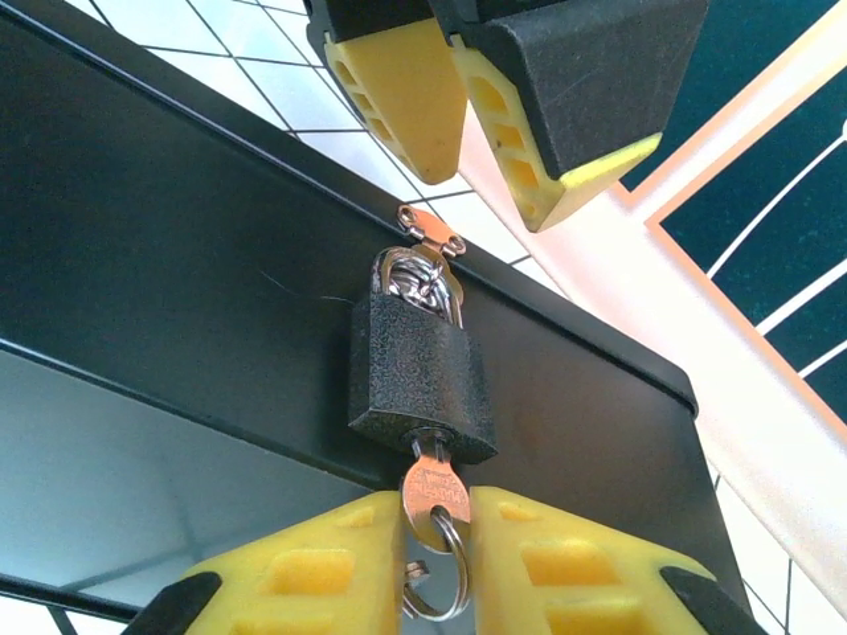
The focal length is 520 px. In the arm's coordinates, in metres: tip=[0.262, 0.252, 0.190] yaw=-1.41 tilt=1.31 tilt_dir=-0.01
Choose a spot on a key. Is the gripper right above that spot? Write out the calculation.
Key: pixel (434, 492)
Where the gripper would land: (434, 515)
Error right in the image: about -0.001 m
Error up in the image: about 0.003 m
Image right, in the arm's axes = (cos(yaw), sin(yaw)) = (cos(-1.41), sin(-1.41)) = (0.160, -0.987)
Image up, in the arm's axes = (-sin(yaw), cos(yaw)) = (0.987, 0.160)
Move = error right * image right + error up * image up = -0.001 * (0.160, -0.987) + 0.003 * (0.987, 0.160) = (0.003, 0.001) m
New position = tip + move = (0.262, 0.252) + (0.003, 0.001) = (0.265, 0.253) m
Distance to move = sqrt(0.003^2 + 0.001^2) = 0.003 m
Lined up (within 0.02 m)? 0.003 < 0.02, so yes
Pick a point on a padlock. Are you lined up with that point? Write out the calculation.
Padlock: pixel (421, 377)
Where the gripper would land: (434, 515)
Error right in the image: about -0.006 m
Error up in the image: about 0.025 m
Image right, in the arm's axes = (cos(yaw), sin(yaw)) = (cos(-1.41), sin(-1.41)) = (0.160, -0.987)
Image up, in the arm's axes = (-sin(yaw), cos(yaw)) = (0.987, 0.160)
Move = error right * image right + error up * image up = -0.006 * (0.160, -0.987) + 0.025 * (0.987, 0.160) = (0.024, 0.010) m
New position = tip + move = (0.262, 0.252) + (0.024, 0.010) = (0.286, 0.262) m
Distance to move = sqrt(0.024^2 + 0.010^2) = 0.026 m
Lined up (within 0.02 m)? 0.026 >= 0.02, so no
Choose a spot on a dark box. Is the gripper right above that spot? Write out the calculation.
Dark box: pixel (172, 238)
Where the gripper would land: (434, 515)
Error right in the image: about -0.059 m
Error up in the image: about 0.046 m
Image right, in the arm's axes = (cos(yaw), sin(yaw)) = (cos(-1.41), sin(-1.41)) = (0.160, -0.987)
Image up, in the arm's axes = (-sin(yaw), cos(yaw)) = (0.987, 0.160)
Move = error right * image right + error up * image up = -0.059 * (0.160, -0.987) + 0.046 * (0.987, 0.160) = (0.036, 0.066) m
New position = tip + move = (0.262, 0.252) + (0.036, 0.066) = (0.298, 0.318) m
Distance to move = sqrt(0.036^2 + 0.066^2) = 0.075 m
Lined up (within 0.02 m)? 0.075 >= 0.02, so no
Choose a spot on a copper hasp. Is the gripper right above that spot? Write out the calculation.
Copper hasp: pixel (430, 234)
Where the gripper would land: (434, 515)
Error right in the image: about 0.000 m
Error up in the image: about 0.086 m
Image right, in the arm's axes = (cos(yaw), sin(yaw)) = (cos(-1.41), sin(-1.41)) = (0.160, -0.987)
Image up, in the arm's axes = (-sin(yaw), cos(yaw)) = (0.987, 0.160)
Move = error right * image right + error up * image up = 0.000 * (0.160, -0.987) + 0.086 * (0.987, 0.160) = (0.085, 0.014) m
New position = tip + move = (0.262, 0.252) + (0.085, 0.014) = (0.347, 0.266) m
Distance to move = sqrt(0.085^2 + 0.014^2) = 0.086 m
Lined up (within 0.02 m)? 0.086 >= 0.02, so no
